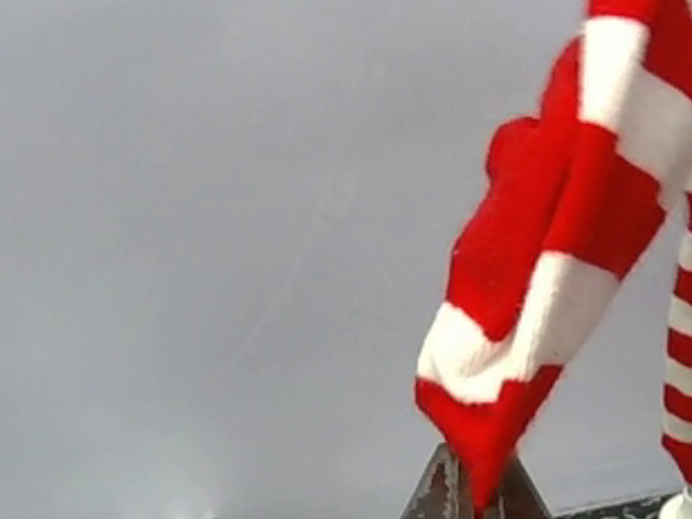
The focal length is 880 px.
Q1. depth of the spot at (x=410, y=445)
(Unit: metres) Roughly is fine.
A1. roughly 0.61 metres

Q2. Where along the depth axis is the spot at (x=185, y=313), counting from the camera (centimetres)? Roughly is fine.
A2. roughly 58 centimetres

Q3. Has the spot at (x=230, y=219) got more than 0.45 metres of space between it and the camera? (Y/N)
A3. Y

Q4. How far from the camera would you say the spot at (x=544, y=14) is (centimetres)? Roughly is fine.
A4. roughly 52 centimetres

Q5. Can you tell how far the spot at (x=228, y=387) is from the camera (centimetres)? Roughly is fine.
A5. roughly 60 centimetres

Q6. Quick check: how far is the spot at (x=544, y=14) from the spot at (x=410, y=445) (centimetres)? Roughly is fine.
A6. roughly 30 centimetres

